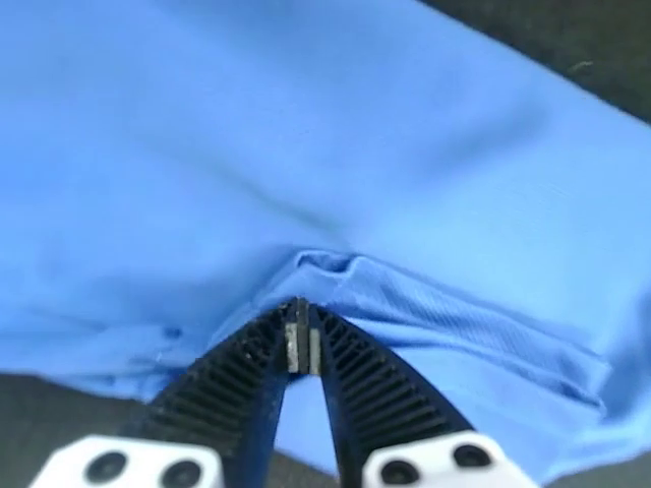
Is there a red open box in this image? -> no
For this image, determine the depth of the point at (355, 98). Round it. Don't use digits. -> twelve centimetres
